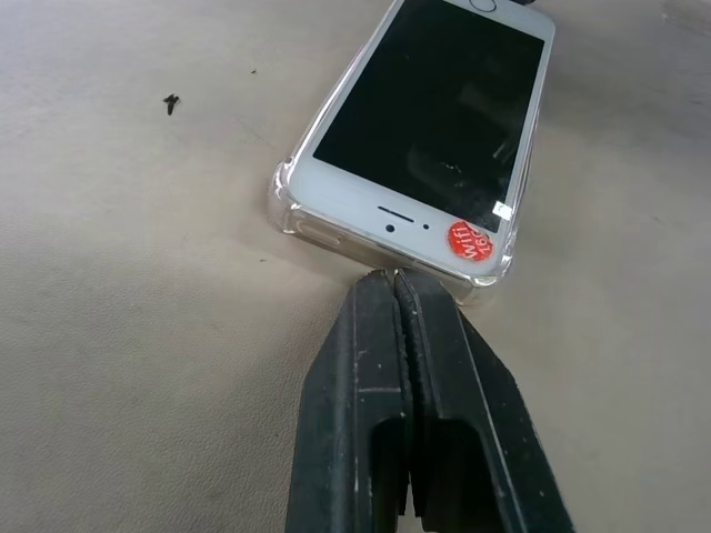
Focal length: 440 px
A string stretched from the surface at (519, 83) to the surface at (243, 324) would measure 4.4 in.
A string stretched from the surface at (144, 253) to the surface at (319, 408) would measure 2.4 in.
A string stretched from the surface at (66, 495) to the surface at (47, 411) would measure 0.6 in.
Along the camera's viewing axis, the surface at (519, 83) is 5.4 in out.
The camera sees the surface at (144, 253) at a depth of 3.8 in.
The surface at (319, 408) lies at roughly 2.4 in from the camera.
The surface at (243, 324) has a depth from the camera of 3.7 in.
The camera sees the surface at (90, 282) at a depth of 3.6 in.
